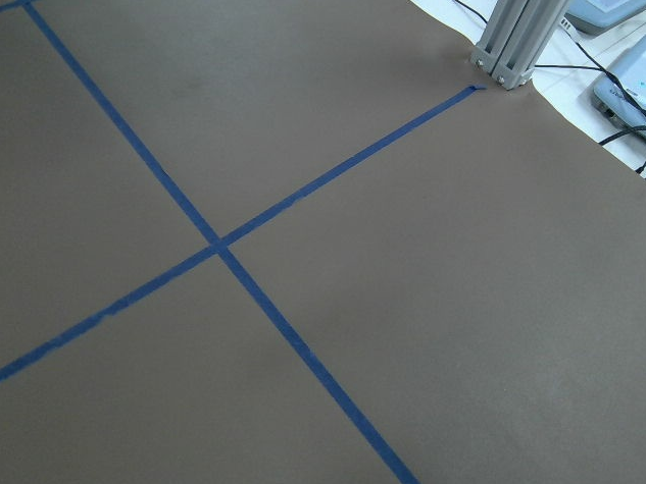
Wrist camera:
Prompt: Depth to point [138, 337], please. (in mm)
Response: 358 mm

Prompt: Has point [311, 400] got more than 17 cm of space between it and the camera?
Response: yep

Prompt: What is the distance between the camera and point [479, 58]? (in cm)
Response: 54.4 cm

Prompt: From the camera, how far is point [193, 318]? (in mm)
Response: 369 mm

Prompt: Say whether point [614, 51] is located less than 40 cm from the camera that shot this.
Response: nope

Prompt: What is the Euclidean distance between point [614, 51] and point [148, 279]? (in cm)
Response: 81.8 cm

